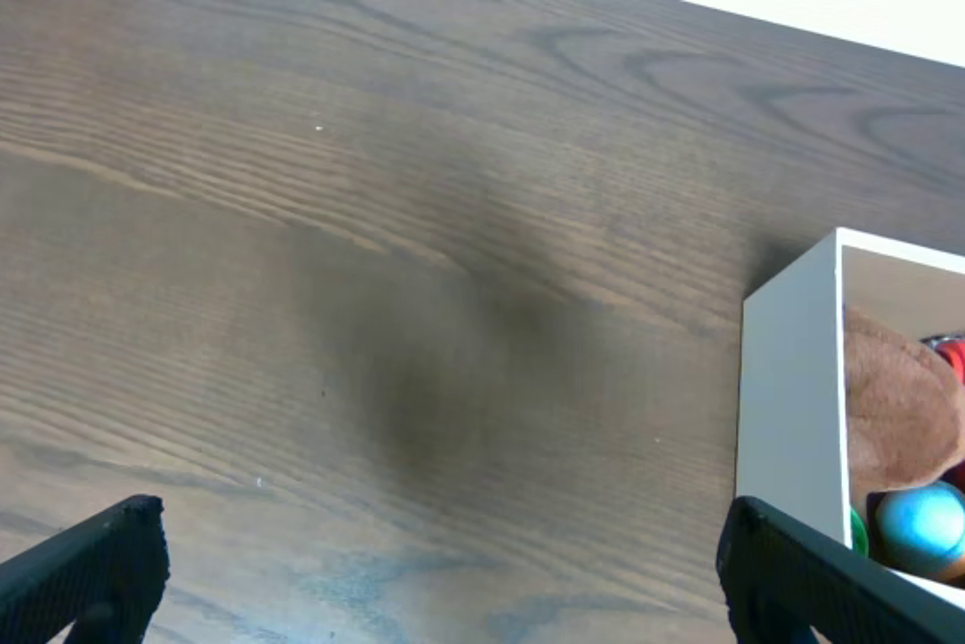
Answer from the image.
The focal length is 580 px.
end effector to the plush axial = 0.18 m
fingertips to the ball at (924, 517) along approach axis = 0.17 m
the ball at (924, 517) left-right relation to gripper = Right
